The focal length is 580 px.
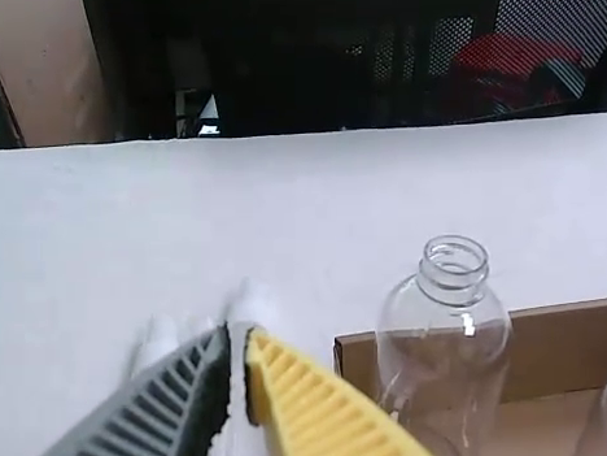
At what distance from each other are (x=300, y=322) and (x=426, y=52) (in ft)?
1.46

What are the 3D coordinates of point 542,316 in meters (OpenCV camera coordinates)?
(0.099, 0.037, 0.250)

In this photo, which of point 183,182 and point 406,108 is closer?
point 183,182

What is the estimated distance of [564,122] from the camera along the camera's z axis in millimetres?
478

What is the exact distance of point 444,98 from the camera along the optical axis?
700 millimetres

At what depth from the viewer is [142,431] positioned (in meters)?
0.09

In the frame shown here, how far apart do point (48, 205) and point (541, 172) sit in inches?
14.62

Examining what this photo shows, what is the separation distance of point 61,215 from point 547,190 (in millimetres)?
353

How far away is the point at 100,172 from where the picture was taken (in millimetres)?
488

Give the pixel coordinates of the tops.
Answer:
(164,343)

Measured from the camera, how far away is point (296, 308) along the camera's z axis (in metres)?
0.34

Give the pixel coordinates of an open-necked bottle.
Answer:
(442, 337)

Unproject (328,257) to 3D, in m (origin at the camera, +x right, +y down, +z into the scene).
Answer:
(0.016, 0.019, 0.380)

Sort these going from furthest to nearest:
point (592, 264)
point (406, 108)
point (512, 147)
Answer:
point (406, 108) > point (512, 147) > point (592, 264)

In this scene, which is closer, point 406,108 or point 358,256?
point 358,256

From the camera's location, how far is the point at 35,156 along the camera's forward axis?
0.52m

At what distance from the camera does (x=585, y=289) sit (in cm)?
33.4

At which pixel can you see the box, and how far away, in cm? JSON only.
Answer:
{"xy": [585, 343], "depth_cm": 26.3}

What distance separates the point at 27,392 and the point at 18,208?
0.20 m

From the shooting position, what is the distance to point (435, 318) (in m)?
0.19
